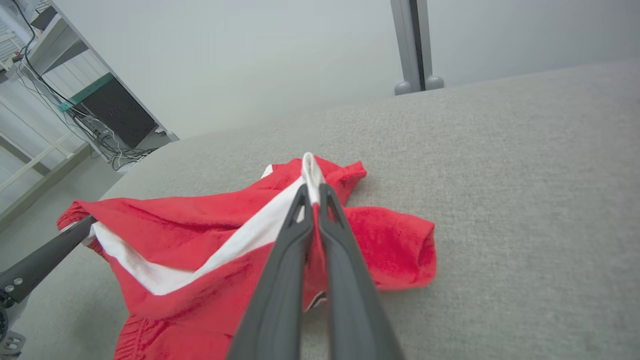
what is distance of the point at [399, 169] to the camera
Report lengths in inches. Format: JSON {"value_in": 8.8}
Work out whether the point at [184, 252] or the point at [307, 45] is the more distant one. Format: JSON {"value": "point at [307, 45]"}
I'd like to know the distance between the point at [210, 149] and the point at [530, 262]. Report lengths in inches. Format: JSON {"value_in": 17.4}
